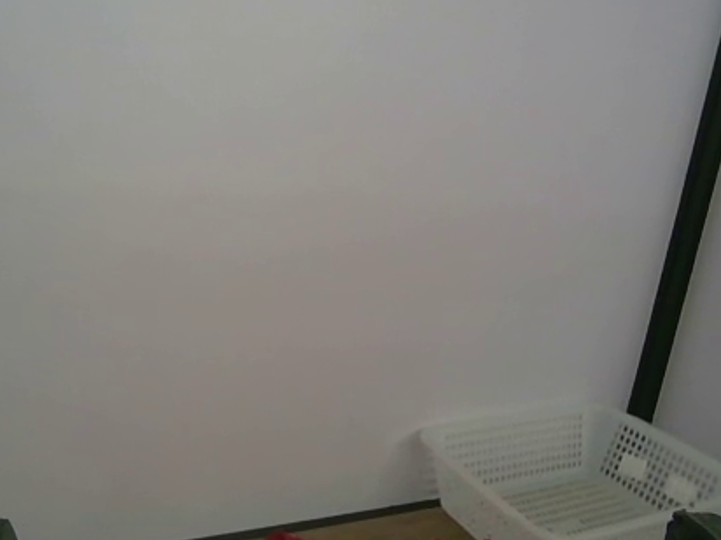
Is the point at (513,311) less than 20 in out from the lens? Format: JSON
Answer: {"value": false}
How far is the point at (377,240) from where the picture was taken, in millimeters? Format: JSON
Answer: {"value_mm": 810}
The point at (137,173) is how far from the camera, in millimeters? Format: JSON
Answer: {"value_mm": 671}
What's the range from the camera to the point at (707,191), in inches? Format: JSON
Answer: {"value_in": 39.5}
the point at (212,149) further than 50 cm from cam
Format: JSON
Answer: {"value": true}
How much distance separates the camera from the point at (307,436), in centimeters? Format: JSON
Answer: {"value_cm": 84.1}
